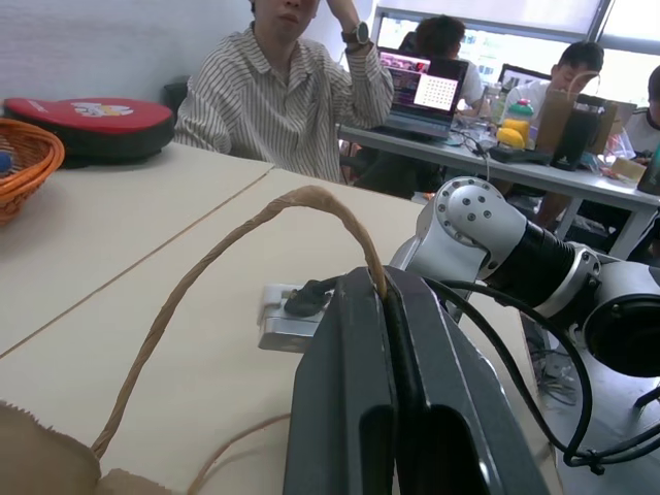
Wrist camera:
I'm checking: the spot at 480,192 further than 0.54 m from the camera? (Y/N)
N.
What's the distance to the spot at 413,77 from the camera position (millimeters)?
1277 mm.
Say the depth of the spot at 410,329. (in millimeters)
69 mm.
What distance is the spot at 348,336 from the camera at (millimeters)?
66 mm.
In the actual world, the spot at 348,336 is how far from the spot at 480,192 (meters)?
0.251 m.
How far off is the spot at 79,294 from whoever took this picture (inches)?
14.3 in.
